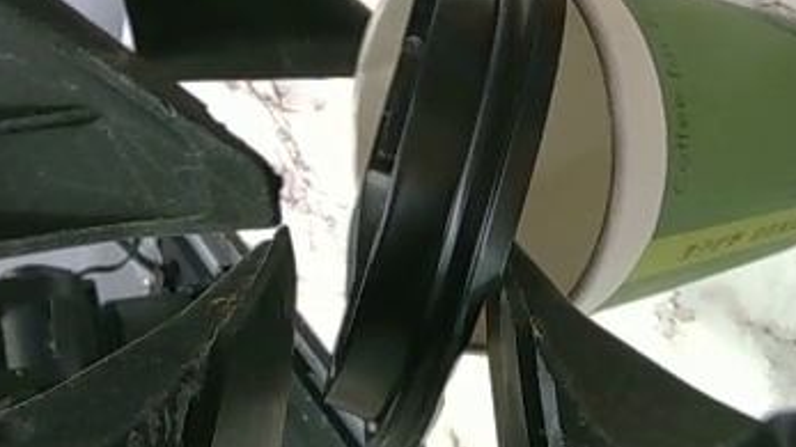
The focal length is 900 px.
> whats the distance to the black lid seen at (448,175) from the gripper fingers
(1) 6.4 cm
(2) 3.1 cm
2
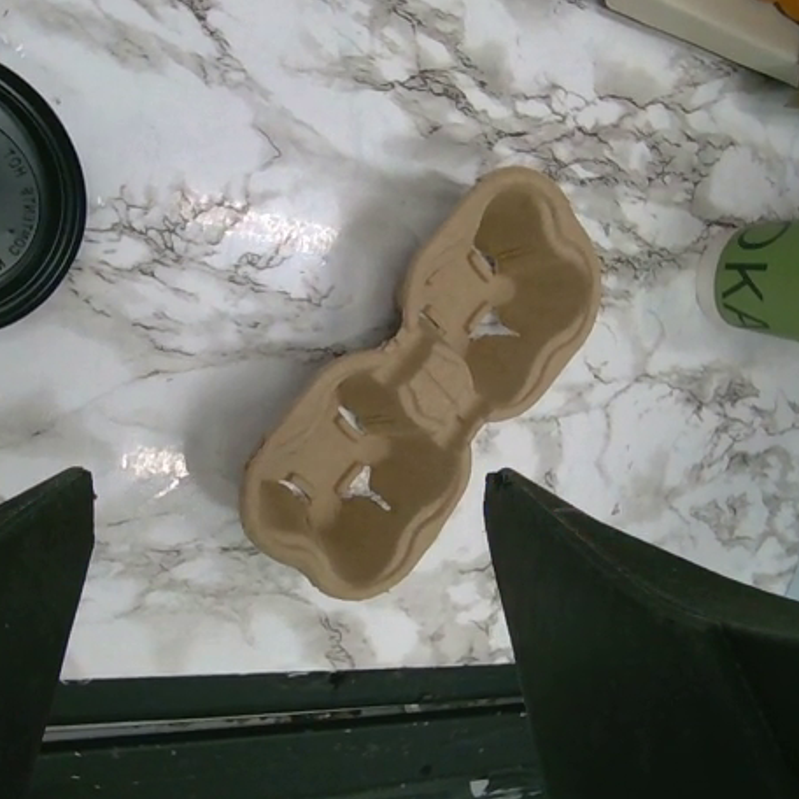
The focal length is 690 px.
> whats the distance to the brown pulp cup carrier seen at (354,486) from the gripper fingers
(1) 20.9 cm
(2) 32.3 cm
1
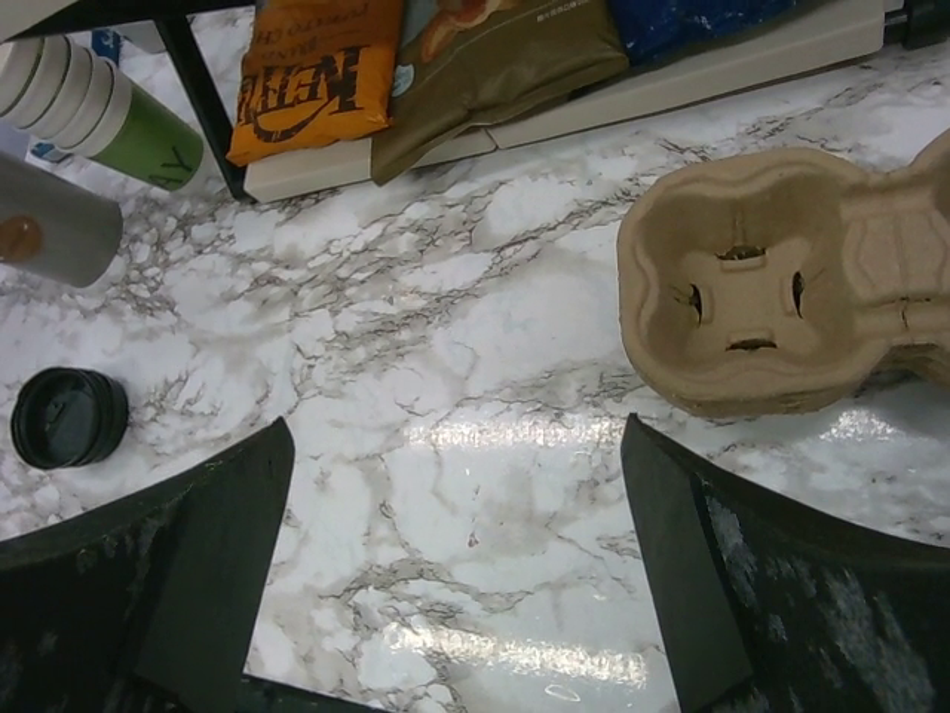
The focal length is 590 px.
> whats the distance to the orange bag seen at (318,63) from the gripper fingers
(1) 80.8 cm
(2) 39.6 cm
2
